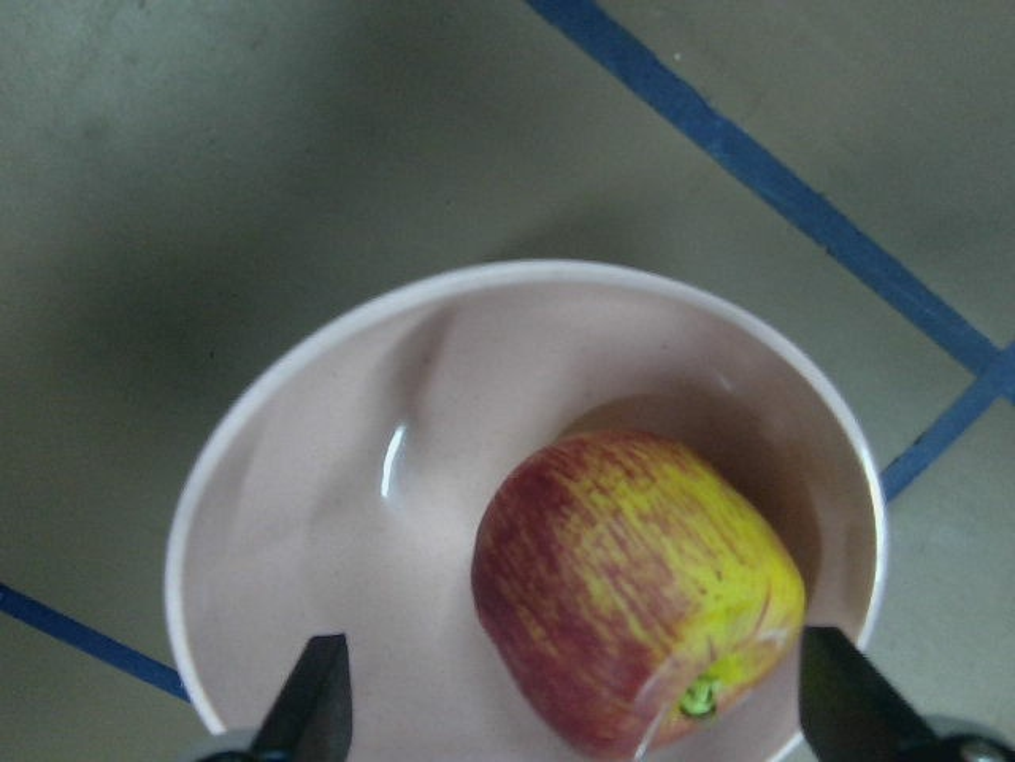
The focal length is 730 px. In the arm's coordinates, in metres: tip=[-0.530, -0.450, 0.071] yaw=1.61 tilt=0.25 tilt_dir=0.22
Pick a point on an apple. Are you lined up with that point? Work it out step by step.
Apple: at (635, 588)
Spot straight below the gripper: (568, 647)
Gap right in the image ≈ 0.014 m
Gap up in the image ≈ 0.016 m
Image right, in the arm's axes = (cos(yaw), sin(yaw)) = (cos(1.61), sin(1.61)) = (-0.039, 0.999)
Image up, in the arm's axes = (-sin(yaw), cos(yaw)) = (-0.999, -0.039)
Move = gap right × image right + gap up × image up = 0.014 × (-0.039, 0.999) + 0.016 × (-0.999, -0.039) = (-0.017, 0.013) m
Goal = tip + move = (-0.530, -0.450) + (-0.017, 0.013) = (-0.547, -0.437) m
Distance to move = √((-0.017)² + 0.013²) = 0.021 m
Lined up (within 0.02 m)? 0.021 ≥ 0.02, so no
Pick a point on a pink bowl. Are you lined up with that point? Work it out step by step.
Pink bowl: at (316, 524)
Spot straight below the gripper: (568, 647)
Gap right in the image ≈ -0.063 m
Gap up in the image ≈ 0.005 m
Image right, in the arm's axes = (cos(yaw), sin(yaw)) = (cos(1.61), sin(1.61)) = (-0.039, 0.999)
Image up, in the arm's axes = (-sin(yaw), cos(yaw)) = (-0.999, -0.039)
Move = gap right × image right + gap up × image up = -0.063 × (-0.039, 0.999) + 0.005 × (-0.999, -0.039) = (-0.003, -0.063) m
Goal = tip + move = (-0.530, -0.450) + (-0.003, -0.063) = (-0.533, -0.513) m
Distance to move = √((-0.003)² + (-0.063)²) = 0.063 m
Lined up (within 0.02 m)? 0.063 ≥ 0.02, so no
